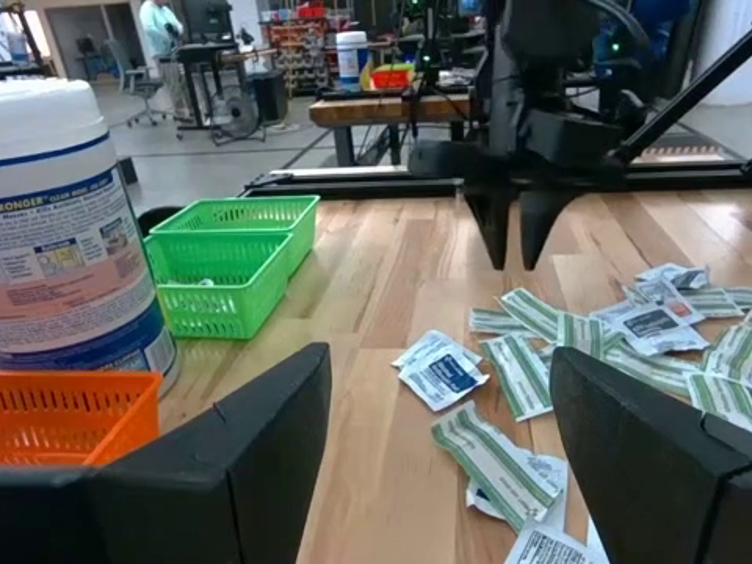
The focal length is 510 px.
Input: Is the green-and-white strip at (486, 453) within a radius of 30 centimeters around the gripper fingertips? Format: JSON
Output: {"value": true}
